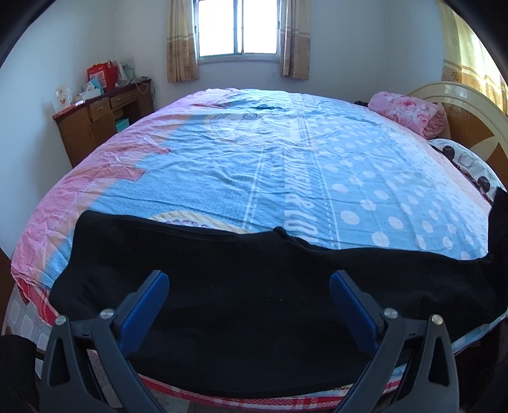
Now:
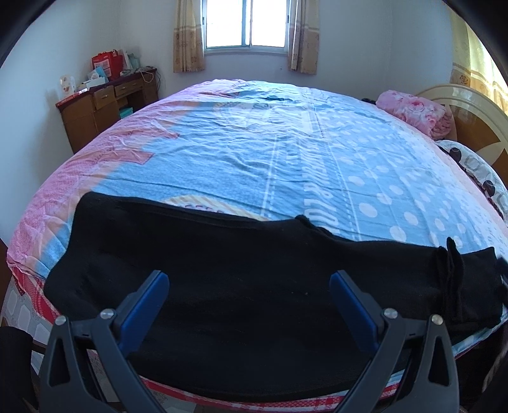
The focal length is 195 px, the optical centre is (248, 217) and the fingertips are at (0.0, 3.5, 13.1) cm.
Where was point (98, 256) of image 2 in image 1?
[97, 267]
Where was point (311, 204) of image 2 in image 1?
[291, 215]
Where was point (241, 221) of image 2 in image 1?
[221, 235]
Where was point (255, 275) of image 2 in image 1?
[233, 284]
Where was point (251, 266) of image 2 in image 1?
[229, 276]
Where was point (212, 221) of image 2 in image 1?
[196, 236]
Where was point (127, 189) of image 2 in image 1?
[121, 205]
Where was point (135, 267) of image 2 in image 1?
[130, 278]
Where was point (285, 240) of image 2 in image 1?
[261, 251]
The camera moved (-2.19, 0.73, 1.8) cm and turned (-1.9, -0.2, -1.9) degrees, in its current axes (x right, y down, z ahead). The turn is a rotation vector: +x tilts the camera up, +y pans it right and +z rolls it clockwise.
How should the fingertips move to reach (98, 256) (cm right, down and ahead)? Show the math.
Match in image 1: (97, 267)
Lens distortion: too large to triangulate
Estimated depth: about 13.9 cm
Right of the camera: about -13.9 cm
Down from the camera: about 3.6 cm
Offset = (right, down, depth) - fingertips = (-13.9, 3.6, 13.9) - (0.0, 3.5, 13.1) = (-13.9, 0.1, 0.8) cm
If I closed now, would that point be between the fingertips? no
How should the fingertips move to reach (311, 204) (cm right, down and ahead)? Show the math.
Match in image 1: (291, 215)
Lens distortion: too large to triangulate
Estimated depth: about 24.3 cm
Right of the camera: about 8.2 cm
Down from the camera: about -1.7 cm
Offset = (right, down, depth) - fingertips = (8.2, -1.7, 24.3) - (0.0, 3.5, 13.1) = (8.2, -5.2, 11.2) cm
If I closed now, would that point be between the fingertips? no
